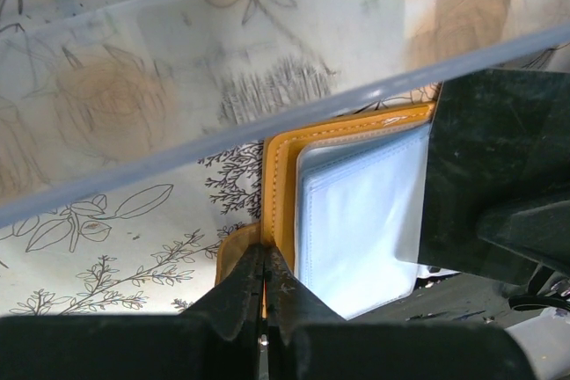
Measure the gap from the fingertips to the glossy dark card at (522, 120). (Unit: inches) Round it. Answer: Looks like 4 inches.
